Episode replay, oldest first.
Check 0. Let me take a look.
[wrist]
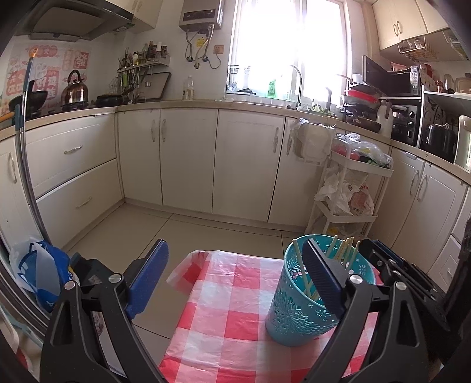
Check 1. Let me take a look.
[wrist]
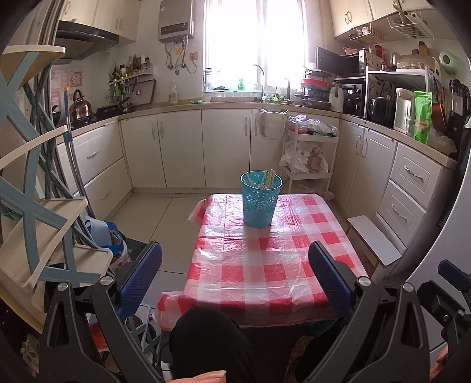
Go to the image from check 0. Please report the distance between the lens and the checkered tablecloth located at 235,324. 9.7 in
